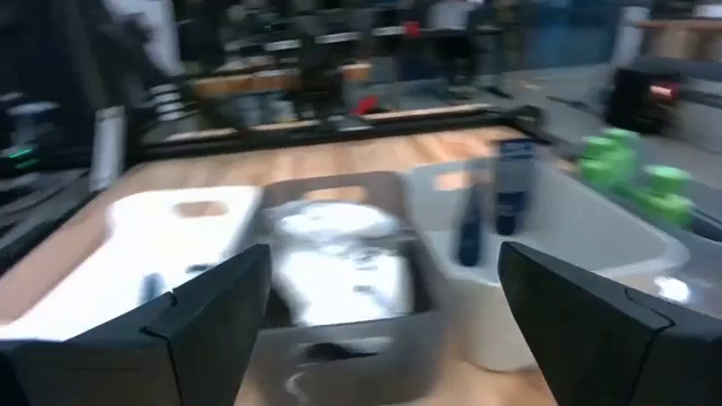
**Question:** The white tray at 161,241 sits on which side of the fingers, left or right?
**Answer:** left

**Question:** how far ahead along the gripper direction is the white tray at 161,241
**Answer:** about 23.2 cm

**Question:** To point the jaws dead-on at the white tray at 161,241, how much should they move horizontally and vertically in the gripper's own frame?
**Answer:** left by 20.8 cm; down by 11.1 cm

